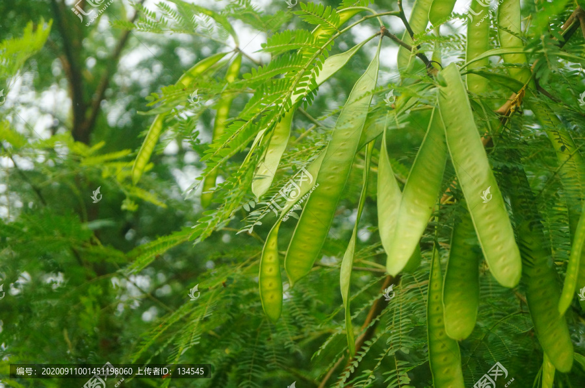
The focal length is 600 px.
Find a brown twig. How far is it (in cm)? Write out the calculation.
Position in the image: (410, 49)
Endpoints: (381, 26), (436, 71)
Size in pixels = sqrt((436 - 381)^2 + (71 - 26)^2) = 71 px
Physical size: about 4.3 cm
Depth = focal length * physical size / size in pixels = 600 * 4.3 / 71 = 36.3 cm
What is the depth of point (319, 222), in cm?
32.7
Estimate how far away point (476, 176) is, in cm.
28.0
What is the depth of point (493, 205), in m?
0.276
